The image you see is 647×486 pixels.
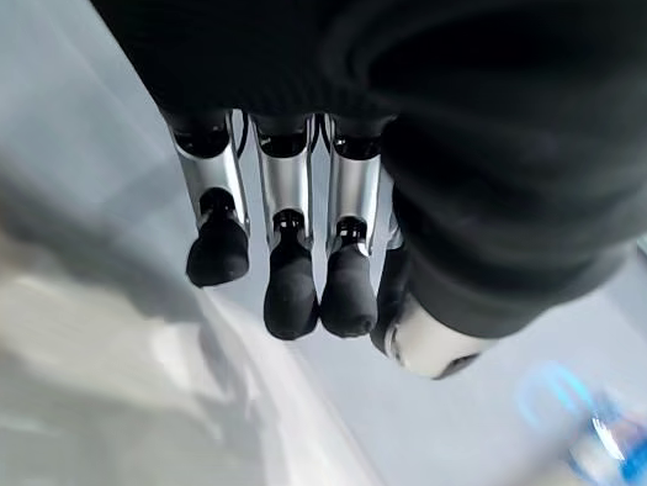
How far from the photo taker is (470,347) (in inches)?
3.86

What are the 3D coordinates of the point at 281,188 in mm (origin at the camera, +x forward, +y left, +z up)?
(137, 15, 19)

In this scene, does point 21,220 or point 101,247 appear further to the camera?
point 101,247

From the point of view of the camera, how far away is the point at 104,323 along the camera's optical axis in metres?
0.093

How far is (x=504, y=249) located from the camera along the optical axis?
6.6 centimetres

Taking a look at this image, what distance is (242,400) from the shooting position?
17.7 cm

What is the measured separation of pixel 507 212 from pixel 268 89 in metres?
0.044

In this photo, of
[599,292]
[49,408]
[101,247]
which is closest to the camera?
[49,408]

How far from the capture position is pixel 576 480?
0.987ft

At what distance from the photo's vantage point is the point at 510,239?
0.064 m

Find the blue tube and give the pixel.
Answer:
(613, 440)

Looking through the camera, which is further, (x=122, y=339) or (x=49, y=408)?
(x=122, y=339)

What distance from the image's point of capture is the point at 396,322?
0.396 ft

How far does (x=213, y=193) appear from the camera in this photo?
0.432 ft

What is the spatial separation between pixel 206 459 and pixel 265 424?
0.100 m

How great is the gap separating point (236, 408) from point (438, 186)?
0.137m

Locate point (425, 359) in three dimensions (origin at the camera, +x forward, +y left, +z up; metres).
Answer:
(0.113, -0.031, -0.035)

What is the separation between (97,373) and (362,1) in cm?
8.0
